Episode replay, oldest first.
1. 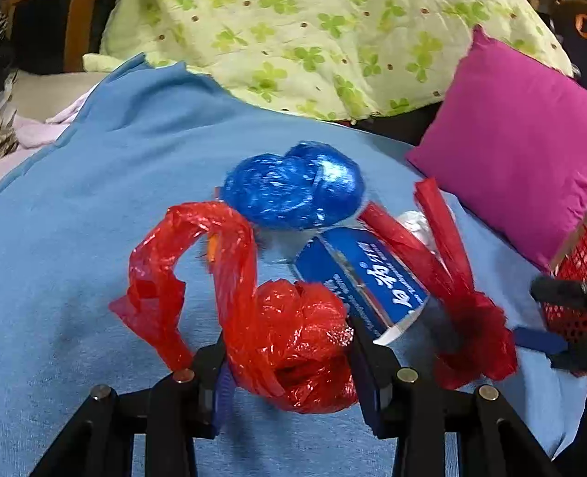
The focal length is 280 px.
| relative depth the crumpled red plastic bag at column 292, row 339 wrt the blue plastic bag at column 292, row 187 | -92 mm. |
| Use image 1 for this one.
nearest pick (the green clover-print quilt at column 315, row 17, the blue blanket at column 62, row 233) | The blue blanket. |
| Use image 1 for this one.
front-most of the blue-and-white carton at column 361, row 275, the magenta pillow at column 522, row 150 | The blue-and-white carton. |
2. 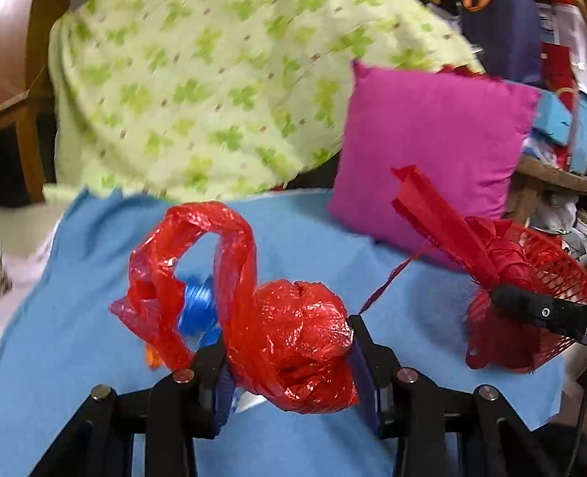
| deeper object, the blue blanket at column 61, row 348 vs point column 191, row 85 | Point column 191, row 85. |
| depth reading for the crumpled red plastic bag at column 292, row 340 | 100 mm. |
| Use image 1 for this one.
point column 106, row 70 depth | 506 mm. |
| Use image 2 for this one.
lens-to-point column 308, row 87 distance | 797 mm. |
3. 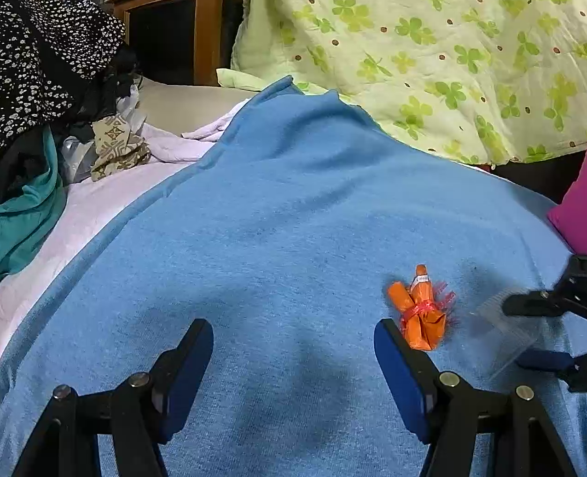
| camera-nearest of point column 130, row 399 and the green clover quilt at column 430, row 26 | Point column 130, row 399. |
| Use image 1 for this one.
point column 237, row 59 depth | 663 mm. |
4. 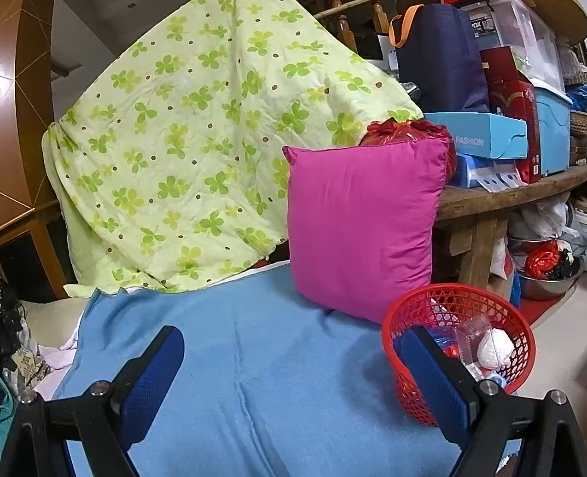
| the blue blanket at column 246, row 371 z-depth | 498 mm. |
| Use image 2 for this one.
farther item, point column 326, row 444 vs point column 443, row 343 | Point column 443, row 343. |
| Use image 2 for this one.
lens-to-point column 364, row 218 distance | 568 mm. |
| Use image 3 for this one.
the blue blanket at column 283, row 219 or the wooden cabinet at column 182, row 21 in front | The blue blanket. |
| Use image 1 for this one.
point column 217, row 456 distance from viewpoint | 114 mm. |
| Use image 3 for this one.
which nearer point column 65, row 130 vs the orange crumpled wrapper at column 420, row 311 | The orange crumpled wrapper at column 420, row 311. |
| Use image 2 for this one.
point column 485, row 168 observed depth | 372 mm. |
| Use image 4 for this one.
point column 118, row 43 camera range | 2511 mm. |
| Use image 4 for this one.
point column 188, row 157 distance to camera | 1070 mm. |
